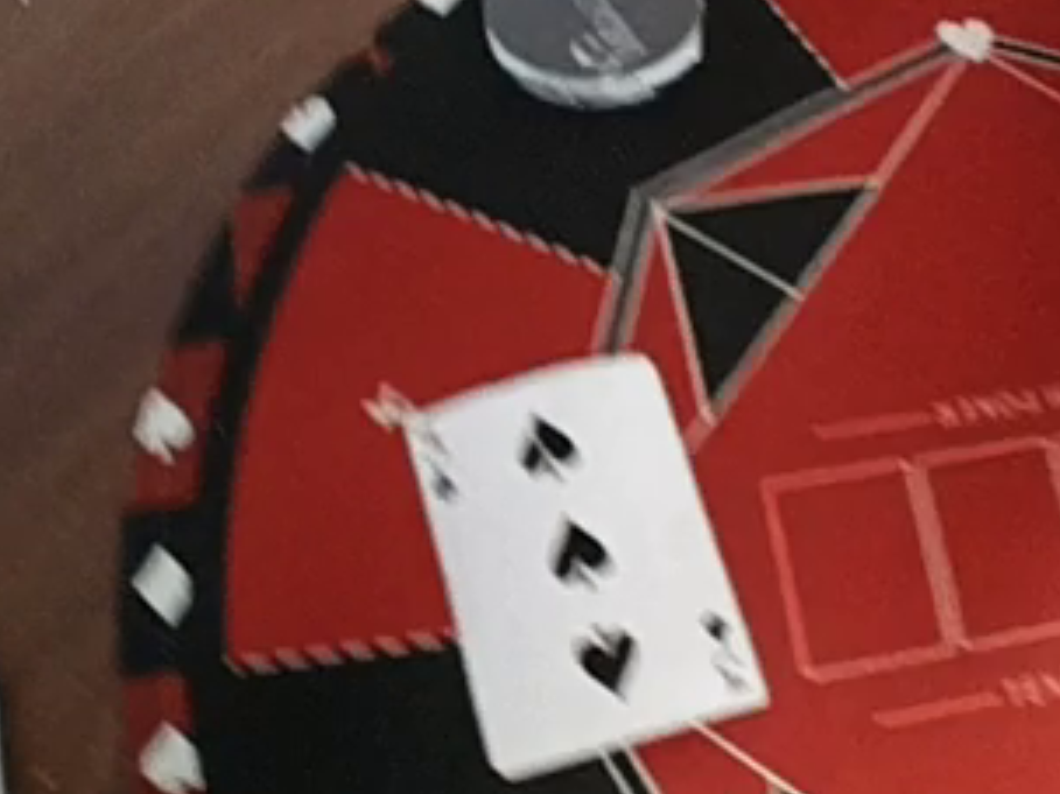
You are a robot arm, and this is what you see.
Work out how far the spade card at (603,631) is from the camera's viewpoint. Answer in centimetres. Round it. Around 25 cm.
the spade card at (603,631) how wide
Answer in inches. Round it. About 2 in.
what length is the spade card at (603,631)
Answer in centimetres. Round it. It comes to about 9 cm.
